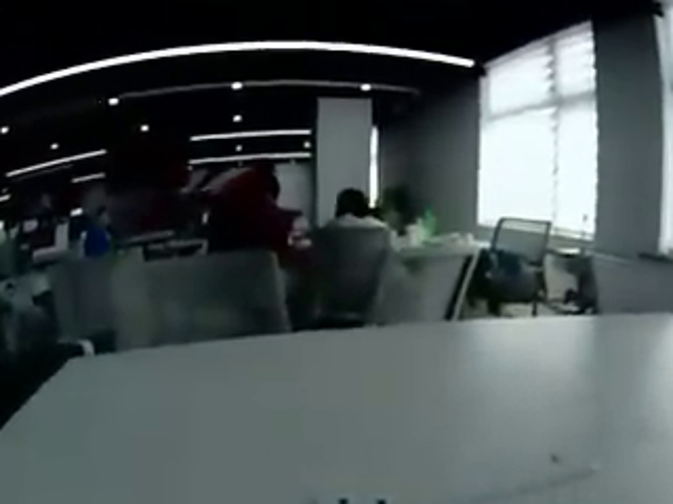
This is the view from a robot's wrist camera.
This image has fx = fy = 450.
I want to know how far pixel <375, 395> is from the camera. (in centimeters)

58.3

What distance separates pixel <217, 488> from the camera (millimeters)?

395

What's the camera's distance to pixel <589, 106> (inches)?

123.7

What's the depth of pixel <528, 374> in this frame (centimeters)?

60.2

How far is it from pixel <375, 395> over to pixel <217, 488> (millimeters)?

262

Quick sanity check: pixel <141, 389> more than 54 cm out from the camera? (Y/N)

Y.

